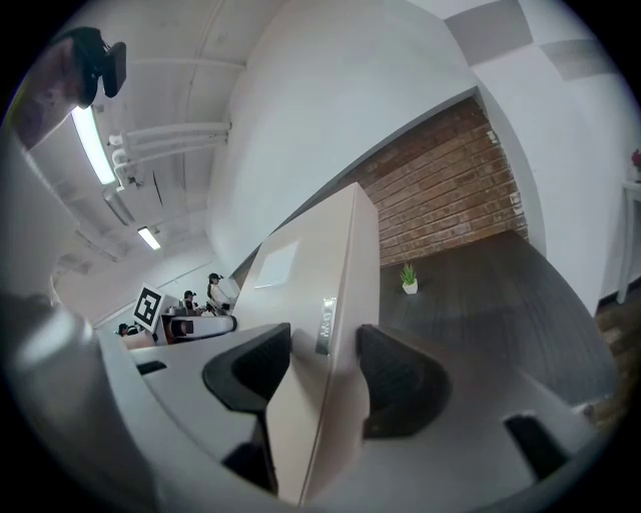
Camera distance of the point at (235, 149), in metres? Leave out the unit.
1.343
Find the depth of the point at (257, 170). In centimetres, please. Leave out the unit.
124.4
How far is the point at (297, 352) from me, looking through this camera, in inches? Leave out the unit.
3.7
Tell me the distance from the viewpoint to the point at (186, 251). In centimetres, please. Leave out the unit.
344.7
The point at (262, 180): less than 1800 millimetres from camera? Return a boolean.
True
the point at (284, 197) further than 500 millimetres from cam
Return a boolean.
True
